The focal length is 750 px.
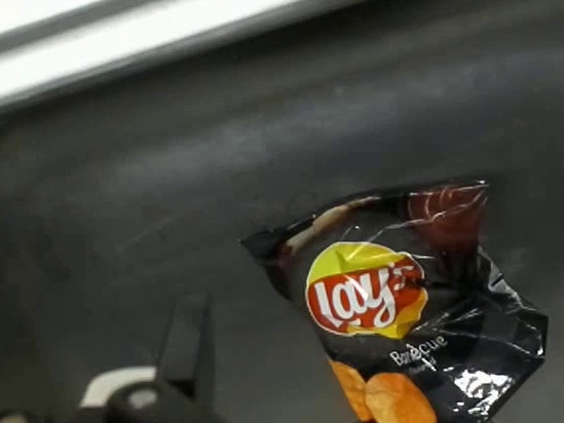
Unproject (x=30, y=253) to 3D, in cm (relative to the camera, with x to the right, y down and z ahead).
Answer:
(-13.4, 2.2, 39.6)

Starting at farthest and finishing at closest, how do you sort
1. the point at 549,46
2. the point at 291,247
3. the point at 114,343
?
the point at 114,343 > the point at 291,247 > the point at 549,46

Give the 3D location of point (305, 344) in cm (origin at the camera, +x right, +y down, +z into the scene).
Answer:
(1.3, 7.4, 41.5)

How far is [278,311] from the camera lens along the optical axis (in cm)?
40.9

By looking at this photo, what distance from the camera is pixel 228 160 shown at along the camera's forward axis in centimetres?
38.4

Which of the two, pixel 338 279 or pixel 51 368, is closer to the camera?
pixel 338 279

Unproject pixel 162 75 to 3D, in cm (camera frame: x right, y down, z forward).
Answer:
(-5.9, -6.7, 37.2)

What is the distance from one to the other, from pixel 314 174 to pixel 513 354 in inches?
5.12

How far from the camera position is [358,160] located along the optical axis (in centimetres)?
38.0

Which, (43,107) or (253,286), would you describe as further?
(253,286)

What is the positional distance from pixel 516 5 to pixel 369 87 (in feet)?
0.25

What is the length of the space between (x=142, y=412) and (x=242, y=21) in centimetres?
16.5

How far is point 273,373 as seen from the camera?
422 millimetres

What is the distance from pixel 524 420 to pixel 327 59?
0.23 meters

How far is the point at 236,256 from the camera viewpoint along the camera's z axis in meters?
0.40

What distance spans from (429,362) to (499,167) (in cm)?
10.3

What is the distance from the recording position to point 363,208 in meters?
0.37

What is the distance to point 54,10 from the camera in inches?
9.47

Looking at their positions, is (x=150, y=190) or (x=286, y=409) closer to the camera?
(x=150, y=190)

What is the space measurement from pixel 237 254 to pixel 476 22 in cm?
16.6

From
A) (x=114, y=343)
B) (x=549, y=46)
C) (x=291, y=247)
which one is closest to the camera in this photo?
(x=549, y=46)

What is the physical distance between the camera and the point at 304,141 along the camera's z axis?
0.38 meters

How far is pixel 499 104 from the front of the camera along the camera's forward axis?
0.36m
